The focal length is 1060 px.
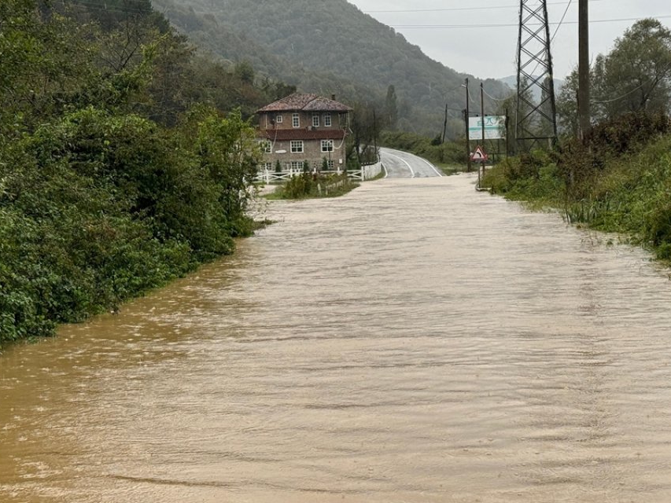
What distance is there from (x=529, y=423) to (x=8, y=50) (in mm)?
11840

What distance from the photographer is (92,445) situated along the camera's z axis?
25.2 ft

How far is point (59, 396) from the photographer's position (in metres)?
9.32

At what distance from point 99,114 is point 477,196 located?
2907 cm

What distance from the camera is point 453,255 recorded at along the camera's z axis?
2019cm

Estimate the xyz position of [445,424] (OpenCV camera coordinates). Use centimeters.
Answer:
(82, 128, 779)

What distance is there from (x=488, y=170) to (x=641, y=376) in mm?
61314

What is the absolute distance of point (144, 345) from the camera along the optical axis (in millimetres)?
11722

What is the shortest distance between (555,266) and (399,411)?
33.1 ft

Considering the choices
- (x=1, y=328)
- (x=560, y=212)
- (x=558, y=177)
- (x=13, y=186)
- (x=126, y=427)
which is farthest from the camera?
(x=558, y=177)

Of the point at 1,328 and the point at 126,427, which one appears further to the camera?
the point at 1,328

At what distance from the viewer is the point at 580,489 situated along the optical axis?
6278 millimetres

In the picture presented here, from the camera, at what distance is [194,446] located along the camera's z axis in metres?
7.49

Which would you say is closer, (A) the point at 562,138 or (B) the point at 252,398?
(B) the point at 252,398

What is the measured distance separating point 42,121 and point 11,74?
5317 millimetres

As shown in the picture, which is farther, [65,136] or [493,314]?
[65,136]

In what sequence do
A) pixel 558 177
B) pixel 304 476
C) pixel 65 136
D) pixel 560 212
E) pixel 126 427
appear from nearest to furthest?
pixel 304 476 → pixel 126 427 → pixel 65 136 → pixel 560 212 → pixel 558 177

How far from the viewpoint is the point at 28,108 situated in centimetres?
2321

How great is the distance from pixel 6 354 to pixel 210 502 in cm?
564

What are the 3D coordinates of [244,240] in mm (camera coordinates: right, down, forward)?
(-2202, -257, 25716)

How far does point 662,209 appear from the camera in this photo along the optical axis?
65.4ft

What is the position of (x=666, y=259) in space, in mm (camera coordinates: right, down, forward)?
(5788, 145, 18202)

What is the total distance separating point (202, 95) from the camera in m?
79.3
